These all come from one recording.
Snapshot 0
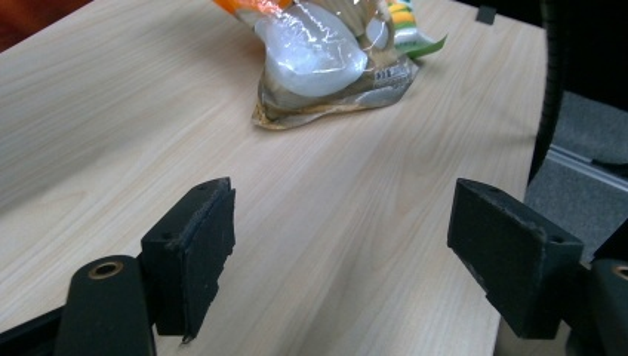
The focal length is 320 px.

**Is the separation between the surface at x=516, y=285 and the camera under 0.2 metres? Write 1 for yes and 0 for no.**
1

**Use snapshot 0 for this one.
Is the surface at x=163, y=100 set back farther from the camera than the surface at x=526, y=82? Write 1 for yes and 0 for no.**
0

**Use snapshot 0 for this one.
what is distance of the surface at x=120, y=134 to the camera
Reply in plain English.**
The distance from the camera to the surface at x=120, y=134 comes out to 0.221 metres.

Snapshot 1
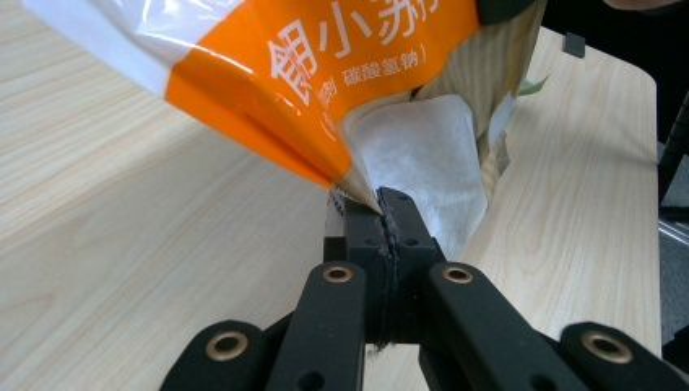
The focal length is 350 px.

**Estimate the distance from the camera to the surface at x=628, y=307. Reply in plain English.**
The distance from the camera to the surface at x=628, y=307 is 0.178 metres.

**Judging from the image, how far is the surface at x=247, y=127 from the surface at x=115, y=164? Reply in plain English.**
The surface at x=247, y=127 and the surface at x=115, y=164 sit about 0.147 metres from each other.

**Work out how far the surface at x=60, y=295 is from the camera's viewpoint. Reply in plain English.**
The z-distance from the camera to the surface at x=60, y=295 is 0.136 metres.

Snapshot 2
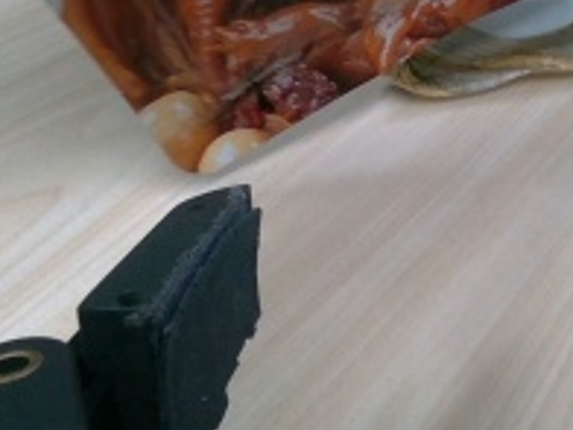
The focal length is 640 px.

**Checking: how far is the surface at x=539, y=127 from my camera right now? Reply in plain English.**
From the viewpoint of this photo, the surface at x=539, y=127 is 0.217 metres away.

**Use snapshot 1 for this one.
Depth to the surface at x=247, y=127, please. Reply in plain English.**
The distance from the camera to the surface at x=247, y=127 comes out to 0.066 metres.

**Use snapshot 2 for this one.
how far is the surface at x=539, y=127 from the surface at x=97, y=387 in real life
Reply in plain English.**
The direct distance between the surface at x=97, y=387 and the surface at x=539, y=127 works out to 0.189 metres.

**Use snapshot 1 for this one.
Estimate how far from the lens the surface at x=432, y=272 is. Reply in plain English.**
The distance between the lens and the surface at x=432, y=272 is 0.073 metres.

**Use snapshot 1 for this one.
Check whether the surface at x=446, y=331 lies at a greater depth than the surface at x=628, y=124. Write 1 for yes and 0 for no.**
0

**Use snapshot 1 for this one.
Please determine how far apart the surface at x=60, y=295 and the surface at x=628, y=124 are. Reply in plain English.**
Straight-line distance, the surface at x=60, y=295 to the surface at x=628, y=124: 0.389 metres.

